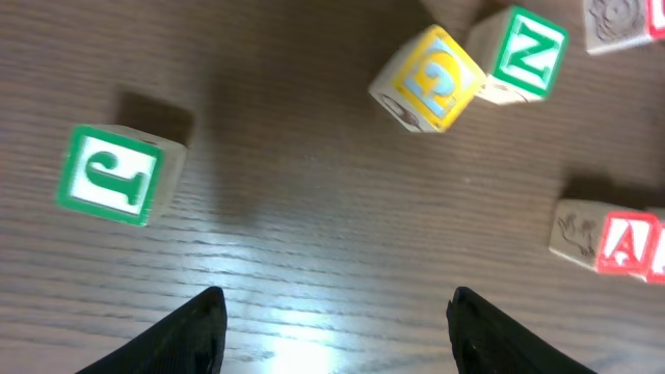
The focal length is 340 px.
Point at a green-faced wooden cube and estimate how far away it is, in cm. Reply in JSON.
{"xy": [517, 43], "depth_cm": 13.5}
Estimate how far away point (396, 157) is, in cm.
16.5
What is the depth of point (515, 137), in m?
0.17
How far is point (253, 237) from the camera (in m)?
0.16
